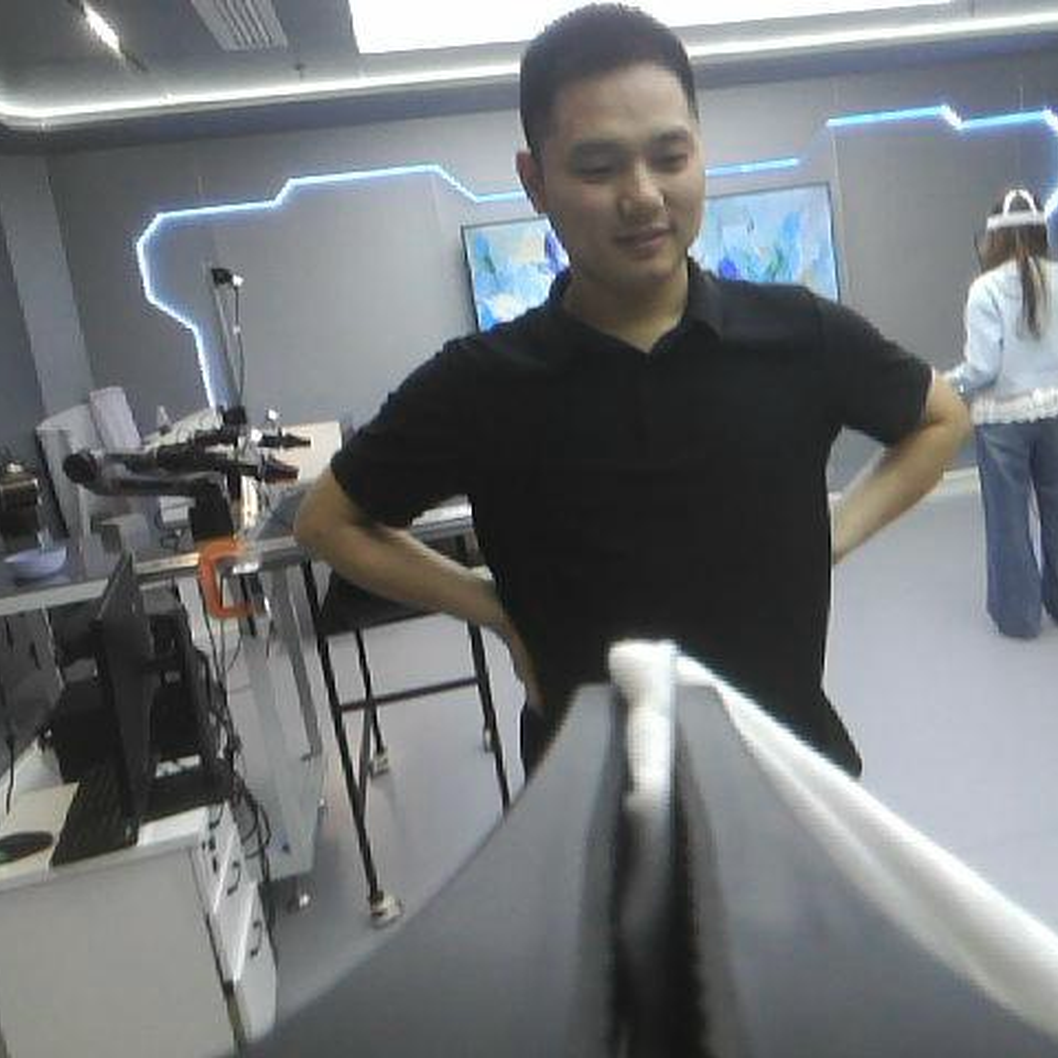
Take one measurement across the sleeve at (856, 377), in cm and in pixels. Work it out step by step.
True size ≈ 8.7 cm
Opposite edges: (835, 407), (884, 338)
Apparent size = √((884 - 835)² + (407 - 338)²) = 85 px
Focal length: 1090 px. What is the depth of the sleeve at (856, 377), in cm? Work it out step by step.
Depth = focal length · true size / apparent size = 1090 · 8.7 / 85 = 111.6 cm
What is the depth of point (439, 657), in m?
4.13
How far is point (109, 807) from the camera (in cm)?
219.7
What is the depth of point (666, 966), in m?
0.10
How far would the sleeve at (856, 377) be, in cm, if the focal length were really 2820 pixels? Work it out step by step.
Depth = focal length · true size / apparent size = 2820 · 8.7 / 85 = 288.6 cm
